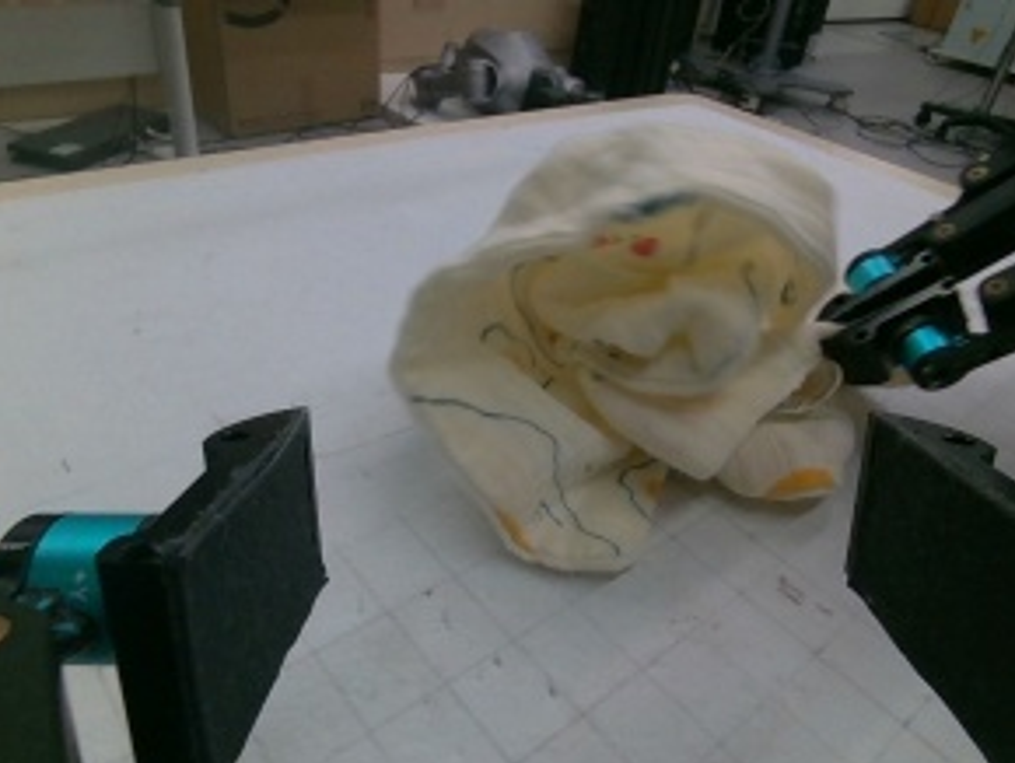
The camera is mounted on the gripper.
Operator: the cloth how wide
Measure in cm.
Robot: approximately 11.6 centimeters
Operator: How far away from the viewer does the cloth sit? Measure in cm.
Robot: approximately 20.1 centimeters
